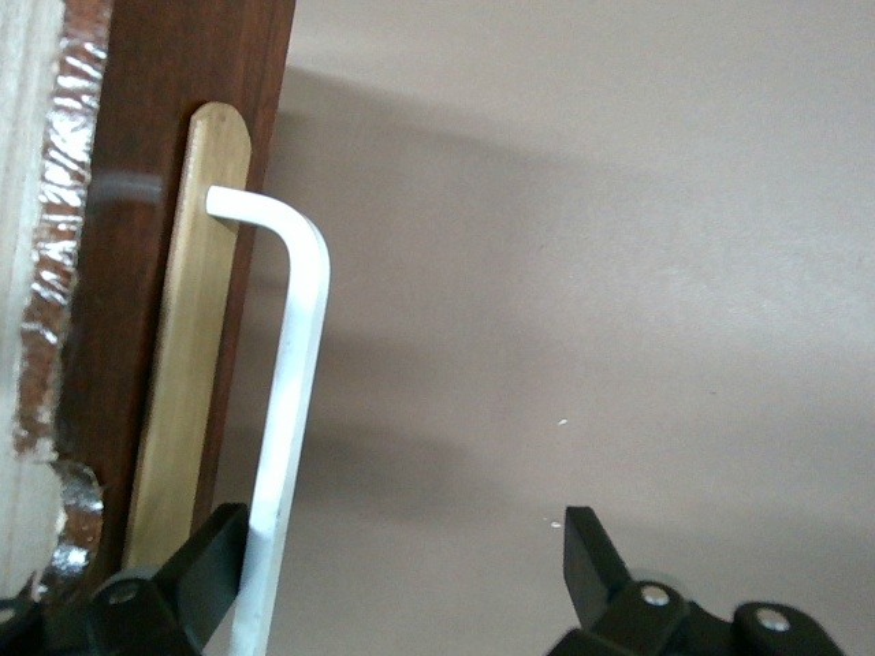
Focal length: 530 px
Question: In the wrist-mounted camera's picture, how far above or below the tool's aim does the white bar handle appear?
Answer: 10 centimetres up

Question: can u tell if the white bar handle is left or right of gripper
Answer: left

Question: How far away does the white bar handle sit from the point where this was shot?
Answer: 14 centimetres

